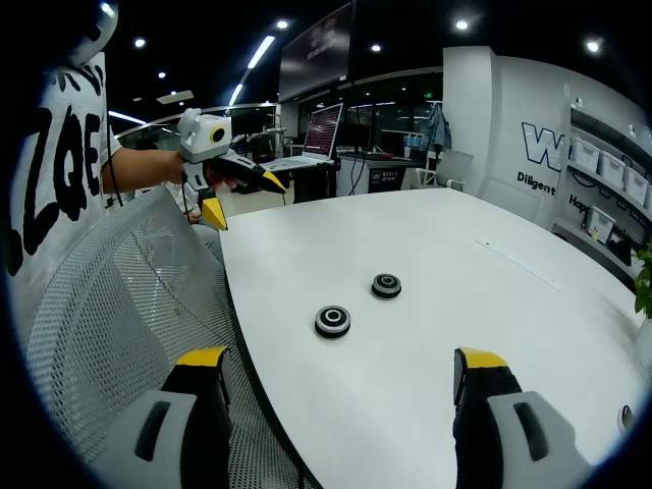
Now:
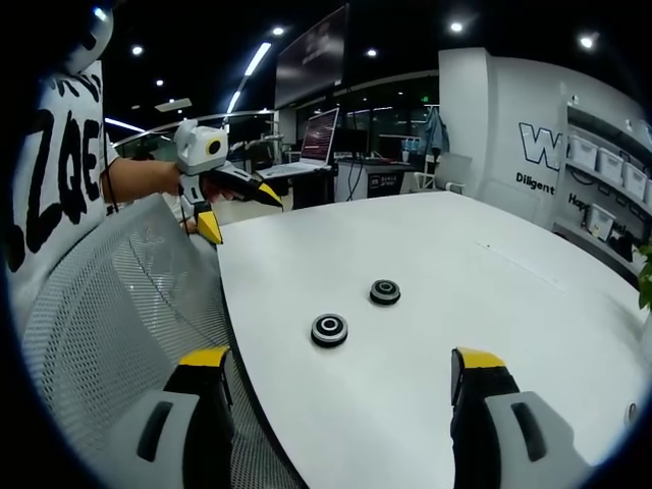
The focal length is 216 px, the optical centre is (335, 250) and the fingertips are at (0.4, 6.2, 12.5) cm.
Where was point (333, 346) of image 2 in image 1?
[336, 336]
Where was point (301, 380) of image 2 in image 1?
[304, 369]
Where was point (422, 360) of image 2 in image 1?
[421, 353]
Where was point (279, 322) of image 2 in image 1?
[283, 313]
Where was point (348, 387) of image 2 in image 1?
[351, 377]
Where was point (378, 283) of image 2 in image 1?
[380, 277]
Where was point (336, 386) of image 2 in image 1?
[339, 376]
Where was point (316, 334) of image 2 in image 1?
[320, 325]
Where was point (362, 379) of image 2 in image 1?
[364, 370]
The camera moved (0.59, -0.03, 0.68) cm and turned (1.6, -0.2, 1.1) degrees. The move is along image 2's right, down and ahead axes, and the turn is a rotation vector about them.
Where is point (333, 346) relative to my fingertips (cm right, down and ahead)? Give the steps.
Same point in image 1: (336, 336)
Lens distortion: small
With the camera's turn undone = (336, 336) rotated by (-1.6, 0.2, -1.1) degrees = (338, 343)
Shift in x = 338 − 333 = 5 px, too small to triangulate
Depth ≈ 22.8 cm
Right of the camera ≈ -0.2 cm
Down from the camera ≈ 10.8 cm
Offset = (right, down, depth) − fingertips = (-0.2, 10.8, 22.8) − (0.4, 6.2, 12.5) = (-0.6, 4.6, 10.3) cm
Would the fingertips close on that exact spot? no
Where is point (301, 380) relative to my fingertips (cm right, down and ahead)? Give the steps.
Same point in image 1: (304, 369)
Lens distortion: too large to triangulate
Depth ≈ 19.1 cm
Right of the camera ≈ -3.6 cm
Down from the camera ≈ 13.3 cm
Offset = (right, down, depth) − fingertips = (-3.6, 13.3, 19.1) − (0.4, 6.2, 12.5) = (-4.0, 7.1, 6.6) cm
Would the fingertips close on that exact spot? no
